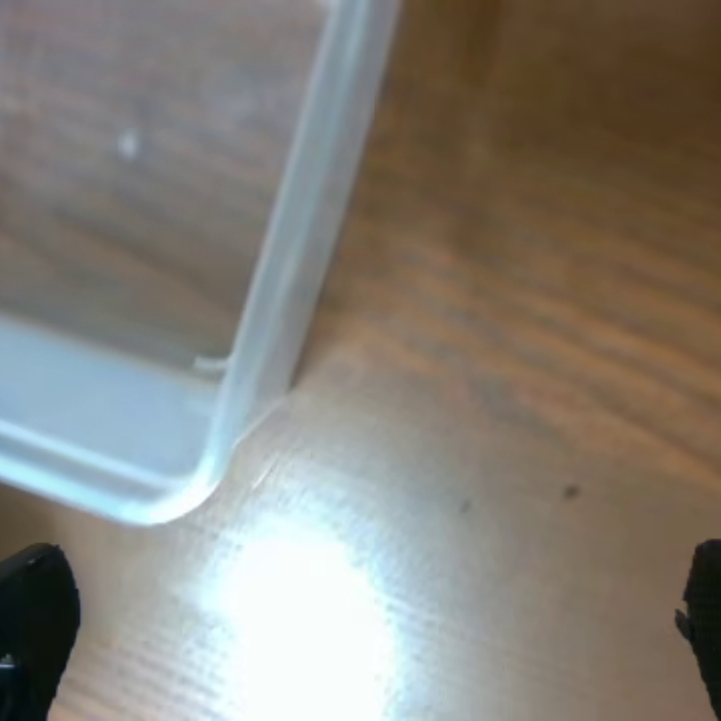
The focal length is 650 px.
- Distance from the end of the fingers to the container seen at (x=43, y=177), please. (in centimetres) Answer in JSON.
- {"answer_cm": 22.7}
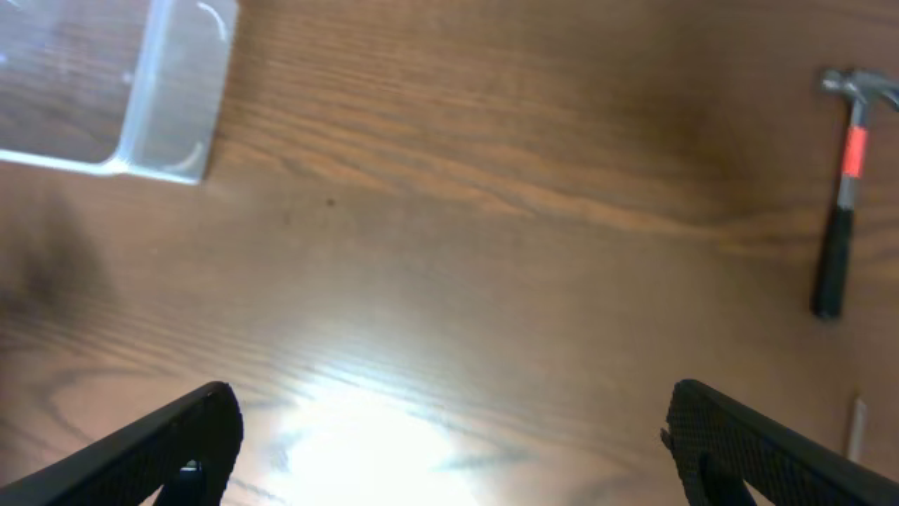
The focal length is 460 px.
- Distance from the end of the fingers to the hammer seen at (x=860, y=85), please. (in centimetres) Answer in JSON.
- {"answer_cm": 42.2}
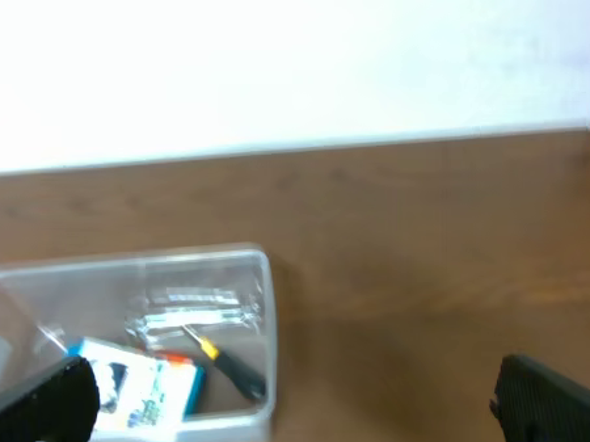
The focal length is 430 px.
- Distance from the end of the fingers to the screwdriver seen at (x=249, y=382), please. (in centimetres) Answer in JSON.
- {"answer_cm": 37.8}
